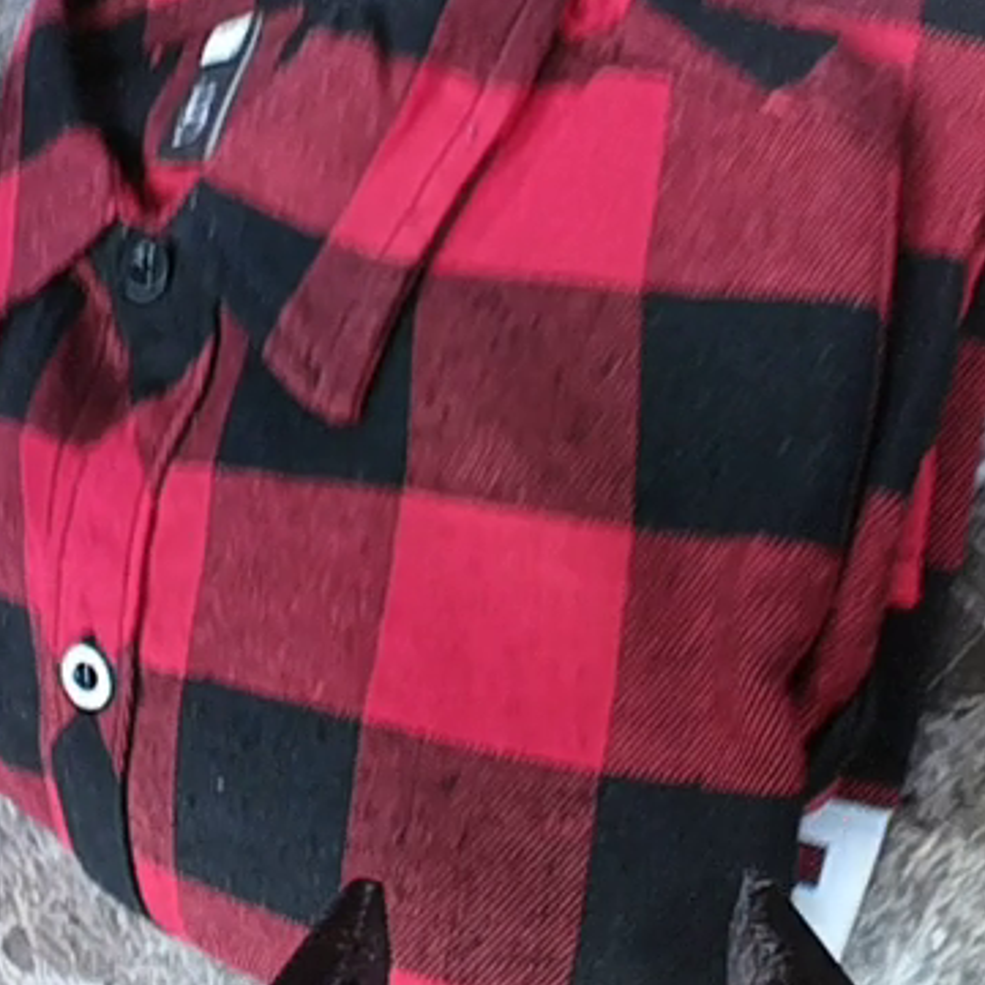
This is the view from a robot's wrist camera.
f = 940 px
If the photo were mistakenly rotated 180 degrees and then flipped top-to-bottom, which side of centre would the white tag at pixel column 844, row 828 be on, left or right?
left
Hit the white tag at pixel column 844, row 828 sideways toward the nearest side edge of the frame. Which way is that, right or left?
right
